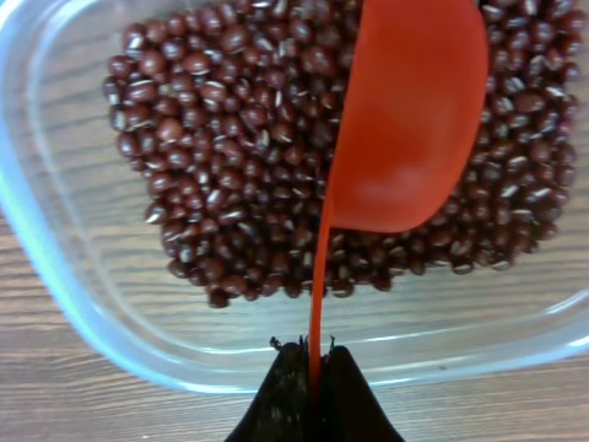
**Question:** State the lateral offset of the bowl at (488, 321) with respect to the gripper tips. Reply in plain English.
**Answer:** About 81 mm right.

**Question:** Does the TCP fall short of the bowl at (488, 321) after 50 mm along its heading? (Y/N)
**Answer:** Y

